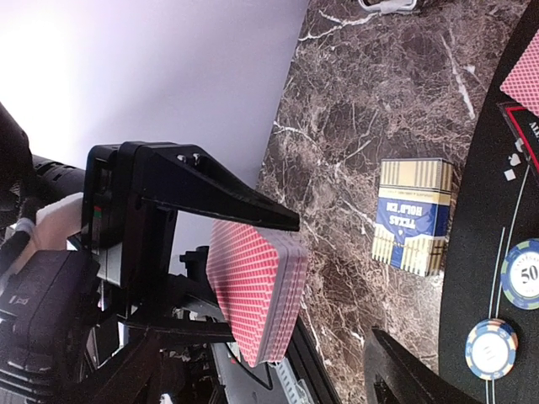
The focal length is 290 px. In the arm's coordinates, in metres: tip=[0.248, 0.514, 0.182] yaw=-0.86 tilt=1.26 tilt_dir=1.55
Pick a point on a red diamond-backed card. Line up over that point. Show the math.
Red diamond-backed card: at (257, 265)
Where the gripper would land: (262, 348)
Error right in the picture ≈ -0.019 m
Error up in the picture ≈ 0.031 m
Picture right, in the arm's axes = (cos(yaw), sin(yaw)) = (cos(-0.86), sin(-0.86)) = (0.652, -0.758)
Picture up, in the arm's axes = (-sin(yaw), cos(yaw)) = (0.758, 0.652)
Move = error right × picture right + error up × picture up = -0.019 × (0.652, -0.758) + 0.031 × (0.758, 0.652) = (0.011, 0.035) m
New position = tip + move = (0.248, 0.514) + (0.011, 0.035) = (0.259, 0.549) m
Length of the move = √(0.011² + 0.035²) = 0.037 m
Lined up to begin with (within 0.02 m)? 0.037 ≥ 0.02, so no
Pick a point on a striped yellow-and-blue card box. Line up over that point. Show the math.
Striped yellow-and-blue card box: at (414, 195)
Where the gripper would land: (262, 348)
Error right in the picture ≈ -0.040 m (measured parallel to the ground, though from here the point appears right of the landing spot)
Error up in the picture ≈ 0.082 m
Picture right, in the arm's axes = (cos(yaw), sin(yaw)) = (cos(-0.86), sin(-0.86)) = (0.652, -0.758)
Picture up, in the arm's axes = (-sin(yaw), cos(yaw)) = (0.758, 0.652)
Move = error right × picture right + error up × picture up = -0.040 × (0.652, -0.758) + 0.082 × (0.758, 0.652) = (0.036, 0.084) m
New position = tip + move = (0.248, 0.514) + (0.036, 0.084) = (0.284, 0.598) m
Length of the move = √(0.036² + 0.084²) = 0.091 m
Lined up to begin with (within 0.02 m)? 0.091 ≥ 0.02, so no
